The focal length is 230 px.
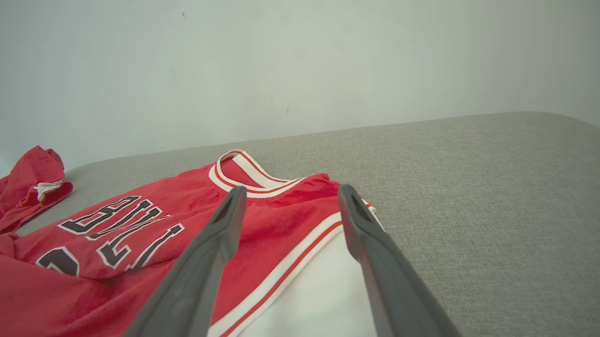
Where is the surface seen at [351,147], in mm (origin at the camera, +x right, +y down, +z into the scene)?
(74, -57, 335)

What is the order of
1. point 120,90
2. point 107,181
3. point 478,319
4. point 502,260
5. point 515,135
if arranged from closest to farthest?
point 478,319
point 502,260
point 515,135
point 107,181
point 120,90

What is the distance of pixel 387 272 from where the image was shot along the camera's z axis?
7.0 cm

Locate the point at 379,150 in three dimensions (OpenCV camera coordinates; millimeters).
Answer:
(108, -50, 312)

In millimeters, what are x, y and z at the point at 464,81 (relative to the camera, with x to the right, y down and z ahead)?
(370, -237, 505)

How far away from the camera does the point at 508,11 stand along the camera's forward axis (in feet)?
1.384

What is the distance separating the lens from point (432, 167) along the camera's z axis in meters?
0.259

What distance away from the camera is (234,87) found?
57.8 cm

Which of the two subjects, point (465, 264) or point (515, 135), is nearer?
point (465, 264)

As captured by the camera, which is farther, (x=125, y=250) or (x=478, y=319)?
(x=125, y=250)

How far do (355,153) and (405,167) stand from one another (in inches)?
2.84

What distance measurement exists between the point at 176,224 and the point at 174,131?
1.874ft

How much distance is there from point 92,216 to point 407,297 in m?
0.288

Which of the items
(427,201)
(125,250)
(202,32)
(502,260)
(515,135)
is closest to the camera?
(502,260)

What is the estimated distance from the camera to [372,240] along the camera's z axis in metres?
0.081

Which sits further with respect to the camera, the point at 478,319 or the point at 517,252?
the point at 517,252

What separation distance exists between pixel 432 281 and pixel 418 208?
74 mm

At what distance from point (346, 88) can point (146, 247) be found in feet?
1.698

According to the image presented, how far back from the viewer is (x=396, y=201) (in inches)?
8.77

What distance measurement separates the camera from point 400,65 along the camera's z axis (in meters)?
0.504

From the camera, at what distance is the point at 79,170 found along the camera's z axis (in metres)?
0.484

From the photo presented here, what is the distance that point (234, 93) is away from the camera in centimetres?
58.8

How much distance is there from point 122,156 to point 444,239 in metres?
0.912
